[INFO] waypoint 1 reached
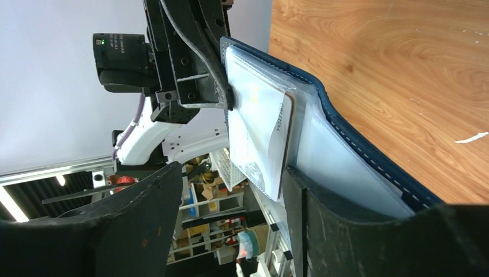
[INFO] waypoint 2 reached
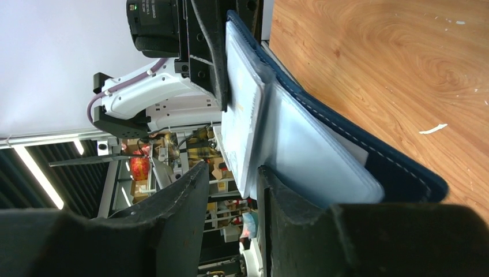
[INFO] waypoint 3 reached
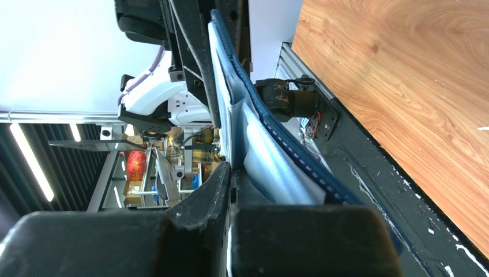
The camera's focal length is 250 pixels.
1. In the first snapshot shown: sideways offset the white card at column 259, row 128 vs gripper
Around 16 millimetres to the right.
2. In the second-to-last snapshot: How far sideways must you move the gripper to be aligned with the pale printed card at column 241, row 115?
5 millimetres to the right, roughly.
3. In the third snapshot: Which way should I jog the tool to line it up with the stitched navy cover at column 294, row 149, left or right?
For the stitched navy cover at column 294, row 149, it's right.
